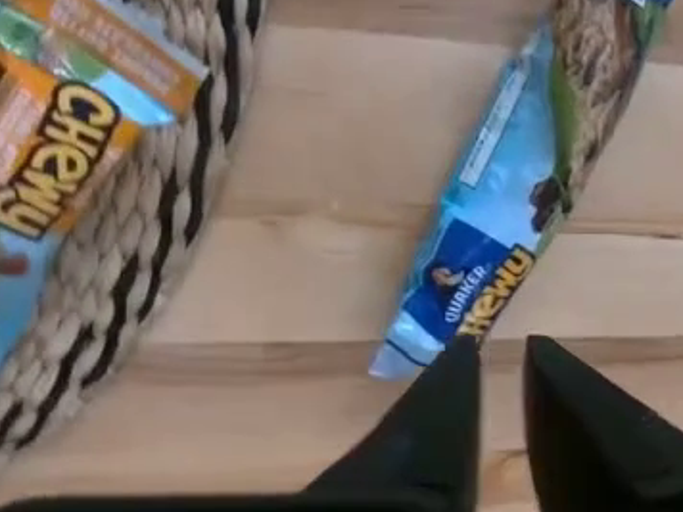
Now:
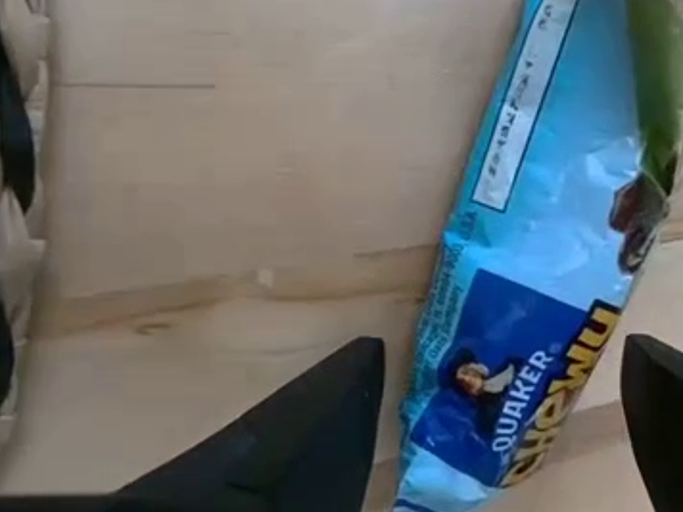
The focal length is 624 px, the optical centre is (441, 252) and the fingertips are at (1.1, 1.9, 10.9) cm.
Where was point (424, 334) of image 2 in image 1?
[419, 255]
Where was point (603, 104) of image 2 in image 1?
[535, 135]
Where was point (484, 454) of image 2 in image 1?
[440, 322]
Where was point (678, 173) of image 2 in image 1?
[573, 179]
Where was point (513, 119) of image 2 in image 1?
[487, 137]
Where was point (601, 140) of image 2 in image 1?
[533, 155]
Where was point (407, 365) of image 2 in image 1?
[407, 272]
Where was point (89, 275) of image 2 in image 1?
[245, 185]
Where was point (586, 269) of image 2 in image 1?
[513, 225]
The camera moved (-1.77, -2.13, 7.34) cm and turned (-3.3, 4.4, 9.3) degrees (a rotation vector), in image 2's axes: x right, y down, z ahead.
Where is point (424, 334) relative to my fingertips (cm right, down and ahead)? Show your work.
Same point in image 1: (419, 255)
Lens distortion: small
Corrected for the turn = (419, 255) rotated by (3.3, -4.4, -9.3) degrees = (369, 227)
Parallax in y = 227 - 334 = -107 px
Pixels from centre = 227 - 252 = -25 px
Depth = (focal length · move down - pixels from centre · move ahead) / parallax = (624 · (-2.13) - (-25) · 7.34) / (-107) = (-1329.12 - (-183.5)) / (-107) = -1145.62 / (-107) = 10.7 cm
Right of the camera = (x - centre x) · depth / focal length = (424 - 441) · 10.7 / 624 = -0.3 cm
Down from the camera = (y - centre y) · depth / focal length = (334 - 252) · 10.7 / 624 = 1.4 cm
From the fingertips = (right, down, depth) - fingertips = (-0.3, 1.4, 10.7) - (1.1, 1.9, 10.9) = (-1.4, -0.5, -0.2) cm
Between the fingers? yes
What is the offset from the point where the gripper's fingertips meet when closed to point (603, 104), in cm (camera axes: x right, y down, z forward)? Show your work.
Same point in image 1: (535, 135)
Lens distortion: small
Corrected for the turn = (535, 135) rotated by (3.3, -4.4, -9.3) degrees = (464, 89)
Parallax in x = 464 - 603 = -139 px
Pixels from centre = 464 - 441 = 23 px
Depth = (focal length · move right - pixels from centre · move ahead) / parallax = (624 · (-1.77) - 23 · 7.34) / (-139) = (-1104.48 - 168.82) / (-139) = -1273.3 / (-139) = 9.2 cm
Right of the camera = (x - centre x) · depth / focal length = (603 - 441) · 9.2 / 624 = 2.4 cm
Down from the camera = (y - centre y) · depth / focal length = (104 - 252) · 9.2 / 624 = -2.2 cm
From the fingertips = (right, down, depth) - fingertips = (2.4, -2.2, 9.2) - (1.1, 1.9, 10.9) = (1.3, -4.1, -1.7) cm
Between the fingers? no
